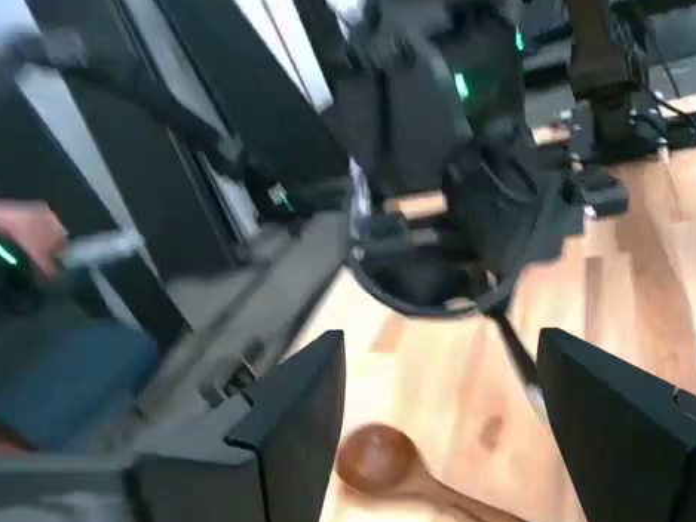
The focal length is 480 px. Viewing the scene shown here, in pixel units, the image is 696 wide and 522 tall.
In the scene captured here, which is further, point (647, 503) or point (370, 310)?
point (370, 310)

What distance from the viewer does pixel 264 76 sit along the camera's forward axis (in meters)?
3.07

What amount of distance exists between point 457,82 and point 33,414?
1.40m

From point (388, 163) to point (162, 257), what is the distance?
9.756 ft

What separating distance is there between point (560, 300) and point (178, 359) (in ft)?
6.99

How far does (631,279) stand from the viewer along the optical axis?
0.43m

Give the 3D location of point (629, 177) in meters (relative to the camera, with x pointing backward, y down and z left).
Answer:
(-0.574, -0.107, -0.360)

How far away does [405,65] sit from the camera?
20.2 centimetres

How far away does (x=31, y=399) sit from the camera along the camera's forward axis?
132.2cm

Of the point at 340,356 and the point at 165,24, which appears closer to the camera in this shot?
the point at 340,356

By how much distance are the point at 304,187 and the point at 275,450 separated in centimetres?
88.6

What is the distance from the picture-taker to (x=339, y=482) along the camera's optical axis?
38.2 centimetres

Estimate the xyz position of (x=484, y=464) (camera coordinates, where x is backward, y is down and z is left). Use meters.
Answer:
(-0.342, 0.150, -0.101)

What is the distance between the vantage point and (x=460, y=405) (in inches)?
15.59

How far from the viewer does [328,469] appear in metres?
0.09

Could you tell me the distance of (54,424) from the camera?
3.857 ft

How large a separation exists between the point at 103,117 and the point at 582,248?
8.643ft

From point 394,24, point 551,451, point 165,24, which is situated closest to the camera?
point 394,24

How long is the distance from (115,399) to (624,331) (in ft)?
4.04

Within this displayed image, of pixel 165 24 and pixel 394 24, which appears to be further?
pixel 165 24

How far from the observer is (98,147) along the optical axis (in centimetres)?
268.5

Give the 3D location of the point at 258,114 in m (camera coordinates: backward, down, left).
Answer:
(-2.924, -0.865, 0.514)

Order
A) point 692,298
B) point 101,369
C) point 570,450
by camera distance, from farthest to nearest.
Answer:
point 101,369 → point 692,298 → point 570,450
